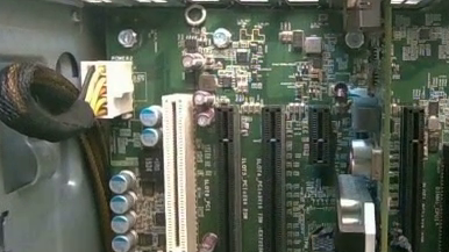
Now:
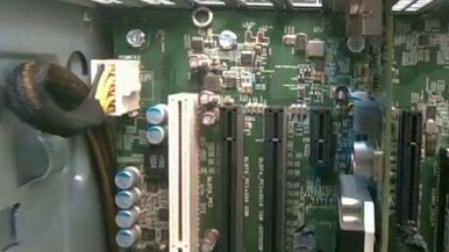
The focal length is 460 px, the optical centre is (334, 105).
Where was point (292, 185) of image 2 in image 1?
[292, 186]
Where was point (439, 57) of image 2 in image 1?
[440, 51]
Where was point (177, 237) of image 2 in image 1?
[174, 242]
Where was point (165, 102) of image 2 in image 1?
[159, 104]
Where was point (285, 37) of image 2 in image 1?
[282, 34]
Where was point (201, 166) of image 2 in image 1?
[198, 169]
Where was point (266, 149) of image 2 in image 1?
[265, 149]
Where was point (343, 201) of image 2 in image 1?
[342, 202]
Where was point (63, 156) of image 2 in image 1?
[53, 161]
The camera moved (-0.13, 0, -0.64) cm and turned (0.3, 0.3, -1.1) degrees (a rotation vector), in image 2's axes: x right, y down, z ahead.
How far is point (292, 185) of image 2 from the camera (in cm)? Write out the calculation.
Same point in image 1: (292, 186)
Lens distortion: small
Corrected for the turn = (292, 186) rotated by (-0.3, -0.3, 1.1) degrees = (288, 188)
Disparity in x = 288 − 292 = -4 px, too small to triangulate
Depth by eye ≈ 21.5 cm
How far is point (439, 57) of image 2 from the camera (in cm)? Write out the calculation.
Same point in image 1: (440, 51)
Lens distortion: small
Corrected for the turn = (440, 51) rotated by (-0.3, -0.3, 1.1) degrees = (438, 56)
Disparity in x = 438 − 439 = -1 px, too small to triangulate
Depth by eye ≈ 21.1 cm
